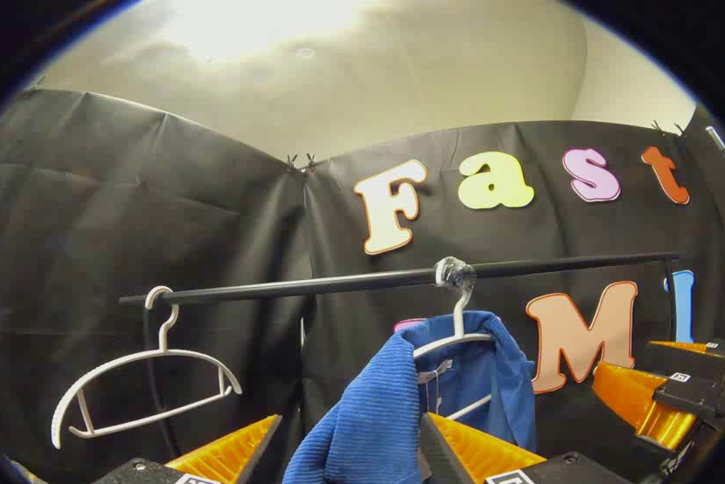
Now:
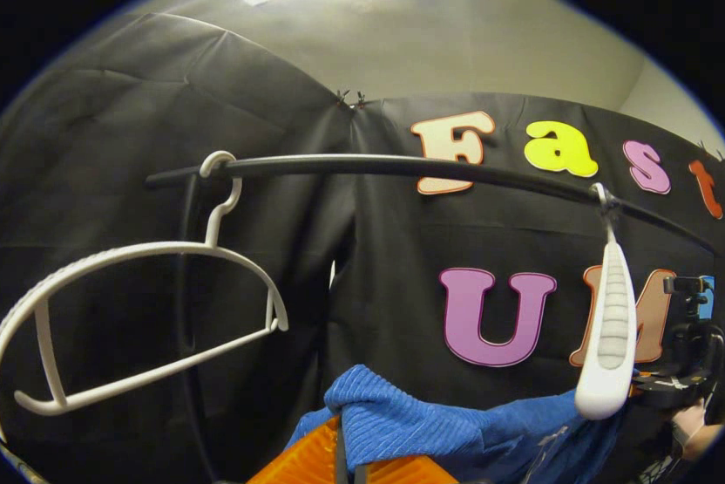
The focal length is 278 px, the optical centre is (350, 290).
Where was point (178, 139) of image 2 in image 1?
[142, 240]
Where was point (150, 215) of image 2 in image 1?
[132, 308]
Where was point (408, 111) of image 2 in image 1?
[351, 168]
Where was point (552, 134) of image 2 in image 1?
[485, 168]
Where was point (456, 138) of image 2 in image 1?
[393, 192]
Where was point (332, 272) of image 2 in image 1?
[302, 334]
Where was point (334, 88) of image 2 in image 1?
[282, 155]
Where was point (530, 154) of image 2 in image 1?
[464, 196]
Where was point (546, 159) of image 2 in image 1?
[481, 196]
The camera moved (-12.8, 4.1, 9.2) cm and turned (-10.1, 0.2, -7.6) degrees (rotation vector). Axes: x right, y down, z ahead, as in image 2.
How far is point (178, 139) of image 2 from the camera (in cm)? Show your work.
Match in image 1: (142, 240)
Lens distortion: too large to triangulate
Depth ≈ 36.8 cm
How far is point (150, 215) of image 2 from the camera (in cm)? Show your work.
Match in image 1: (132, 308)
Lens distortion: too large to triangulate
Depth ≈ 35.2 cm
